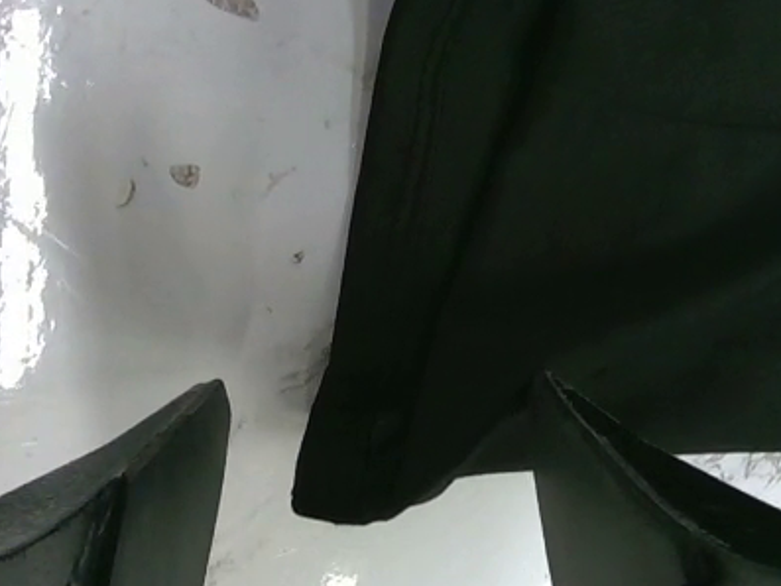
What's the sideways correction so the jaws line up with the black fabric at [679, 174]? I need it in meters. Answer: right 0.066 meters
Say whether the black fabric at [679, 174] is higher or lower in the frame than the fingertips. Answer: higher
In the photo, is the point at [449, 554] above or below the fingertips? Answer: below
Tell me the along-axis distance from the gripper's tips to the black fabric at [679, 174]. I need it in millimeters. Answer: about 47 millimeters
